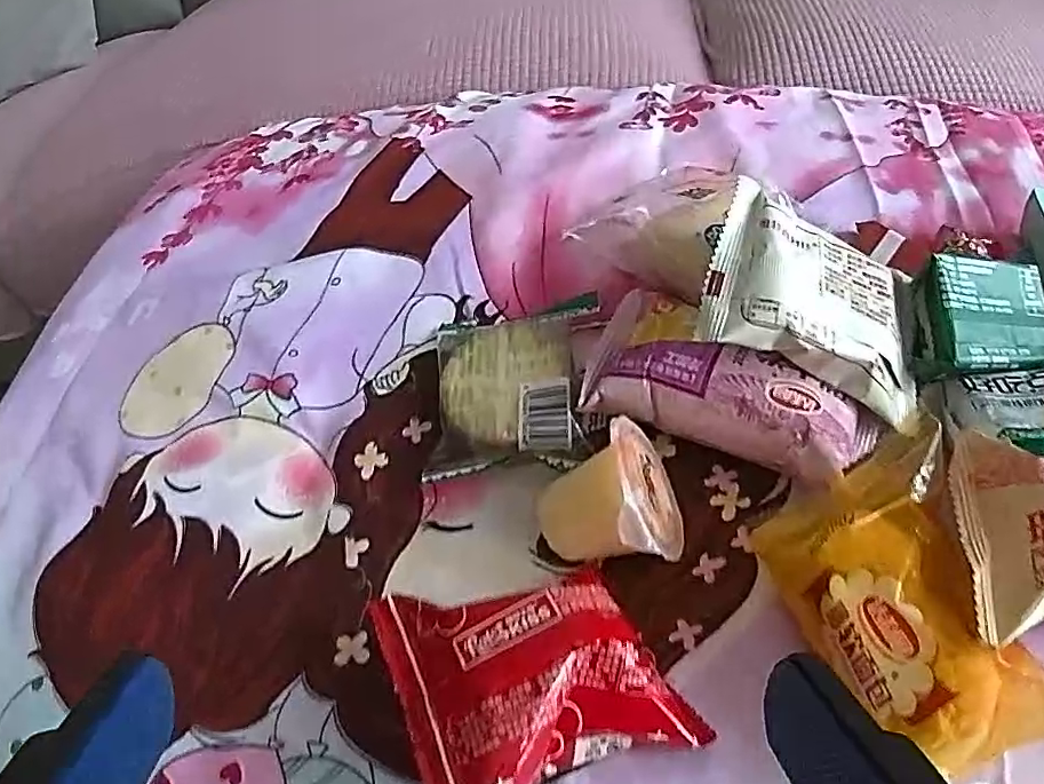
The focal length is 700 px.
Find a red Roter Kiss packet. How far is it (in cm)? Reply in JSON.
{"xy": [515, 689], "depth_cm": 16.5}
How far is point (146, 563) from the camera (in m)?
0.27
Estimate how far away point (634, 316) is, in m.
0.26
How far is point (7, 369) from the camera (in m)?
0.83
